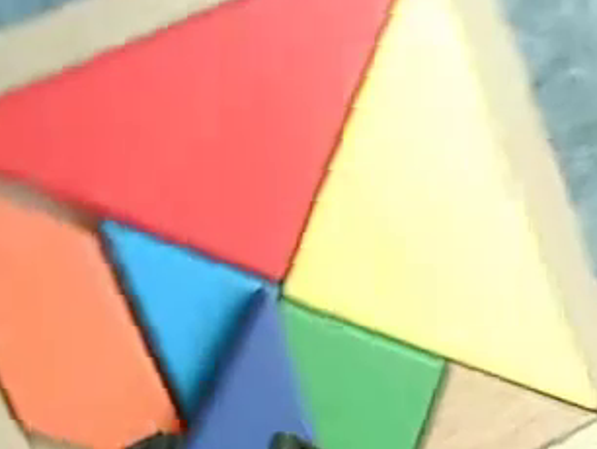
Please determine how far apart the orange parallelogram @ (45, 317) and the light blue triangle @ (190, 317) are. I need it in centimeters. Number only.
2.6
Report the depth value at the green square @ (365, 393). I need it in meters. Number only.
0.165
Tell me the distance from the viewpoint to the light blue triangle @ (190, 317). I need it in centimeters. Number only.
15.7
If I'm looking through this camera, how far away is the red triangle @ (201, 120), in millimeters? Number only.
157
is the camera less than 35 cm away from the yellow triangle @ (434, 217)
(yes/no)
Yes
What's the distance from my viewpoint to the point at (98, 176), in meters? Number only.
0.153
